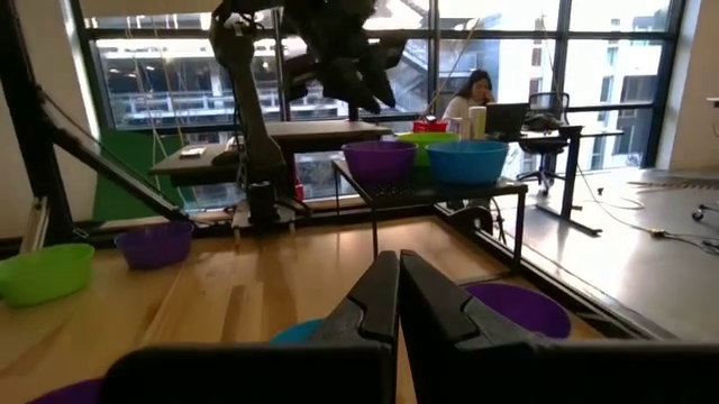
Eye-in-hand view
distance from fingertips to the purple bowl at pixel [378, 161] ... 42 centimetres
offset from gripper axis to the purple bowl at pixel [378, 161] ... right by 1 centimetre, down by 7 centimetres
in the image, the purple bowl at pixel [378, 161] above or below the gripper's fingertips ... above
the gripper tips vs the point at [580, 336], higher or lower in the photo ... higher
